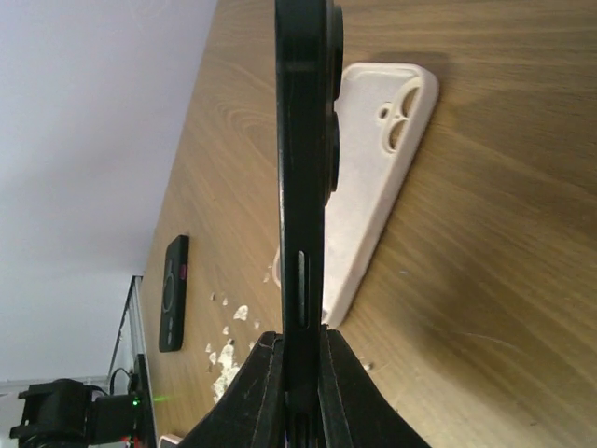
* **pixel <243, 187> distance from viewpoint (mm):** 362
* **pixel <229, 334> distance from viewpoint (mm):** 334
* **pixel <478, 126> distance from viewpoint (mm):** 157
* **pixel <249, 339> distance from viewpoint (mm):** 301
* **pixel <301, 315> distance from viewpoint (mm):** 73
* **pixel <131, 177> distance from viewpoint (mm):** 688
